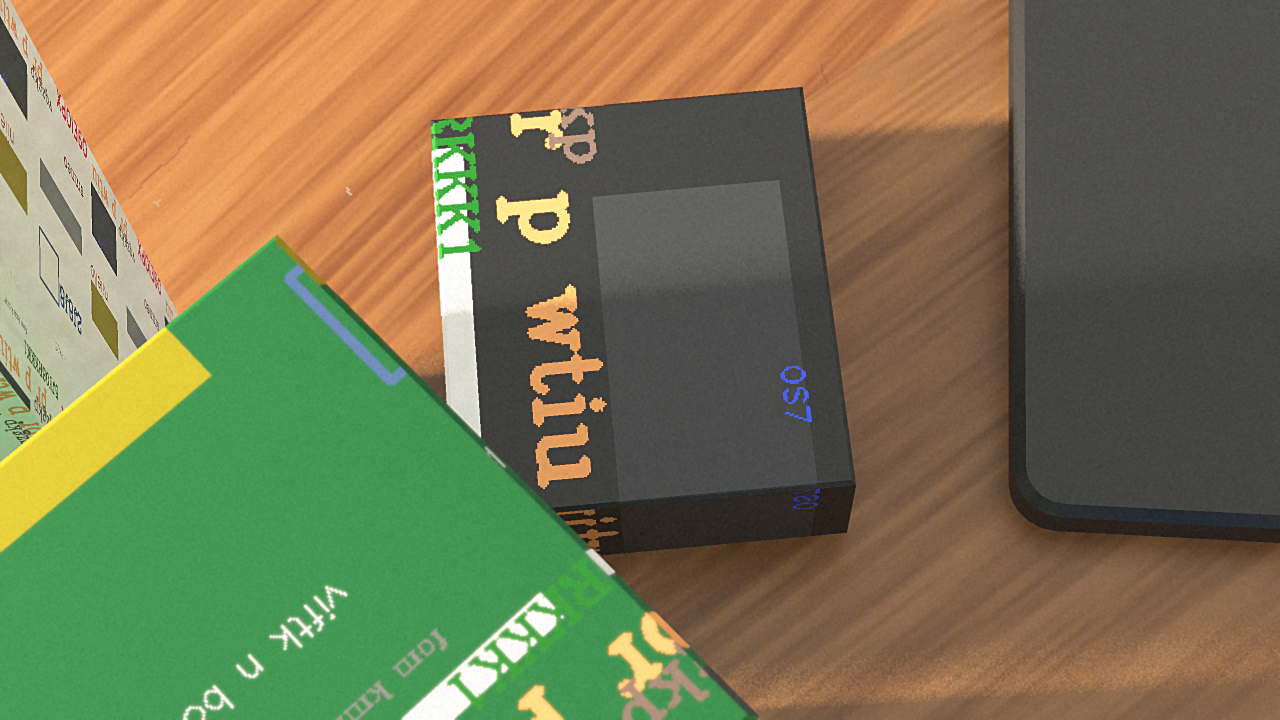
Query: Compute the depth of point (x=447, y=350) in camera coordinates.
Result: I'd say 40.7 cm.
Query: Depth of point (x=353, y=157) from the viewer?
Result: It's 45.6 cm away.
Query: What distance is point (x=1113, y=257) from the camera at?
Result: Approximately 43.0 cm.
Query: Is the box @ (x=647, y=316) nearer than 30 cm to the camera or not?
Result: no
